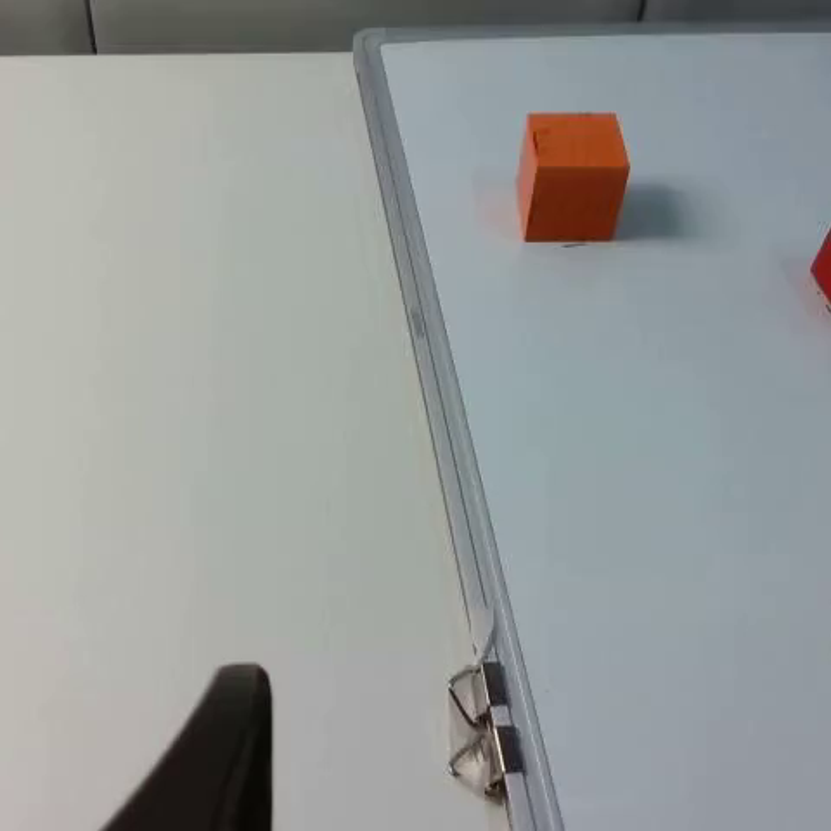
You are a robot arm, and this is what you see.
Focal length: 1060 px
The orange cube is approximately 5.8 centimeters in width.
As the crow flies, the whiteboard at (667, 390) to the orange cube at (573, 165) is 12.8 centimeters.
